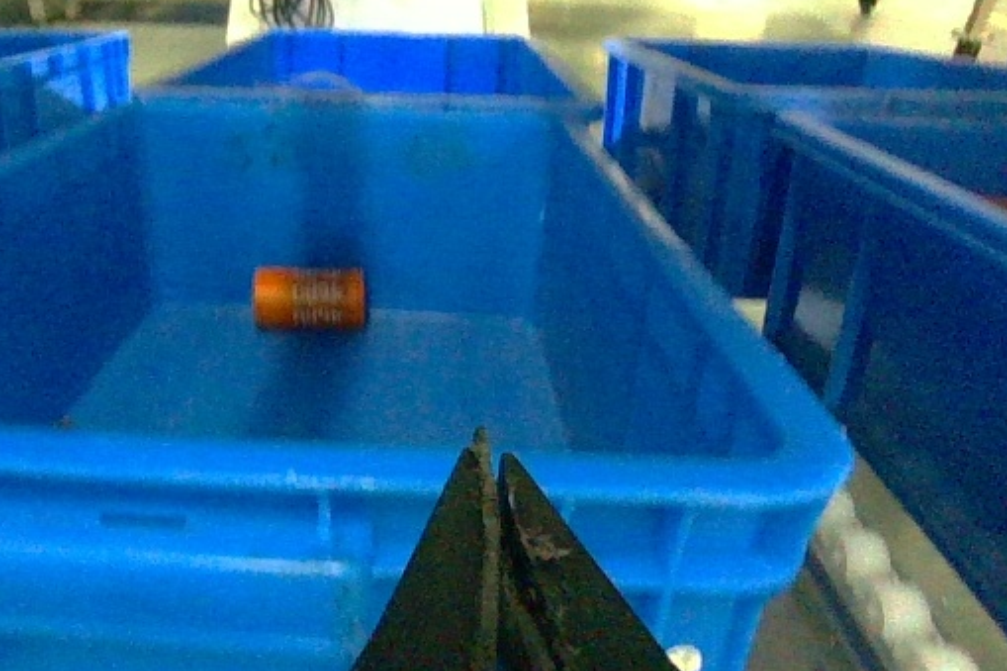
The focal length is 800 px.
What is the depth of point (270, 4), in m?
1.19
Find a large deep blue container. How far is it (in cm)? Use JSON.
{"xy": [60, 505], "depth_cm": 17.9}
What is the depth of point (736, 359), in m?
0.23
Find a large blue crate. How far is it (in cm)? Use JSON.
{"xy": [689, 107], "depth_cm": 68.3}
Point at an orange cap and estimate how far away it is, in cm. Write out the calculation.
Position in the image: (293, 297)
Opposite edges: (254, 298), (365, 298)
Apparent size = 365 - 254 = 111 px
Physical size ≈ 7.7 cm
Distance = focal length · physical size / apparent size = 800 · 7.7 / 111 = 55.5 cm
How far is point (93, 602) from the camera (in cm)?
17.6
